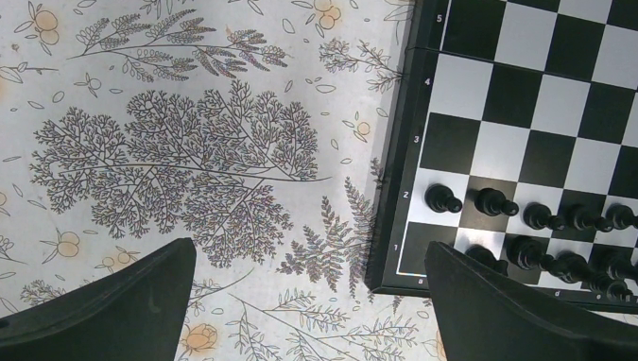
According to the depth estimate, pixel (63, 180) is 0.218 metres from the camera.
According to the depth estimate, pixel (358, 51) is 0.231 metres from the camera.
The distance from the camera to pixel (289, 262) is 0.245 metres.
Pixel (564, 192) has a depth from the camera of 0.246 metres.
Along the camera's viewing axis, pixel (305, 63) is 0.228 metres out.
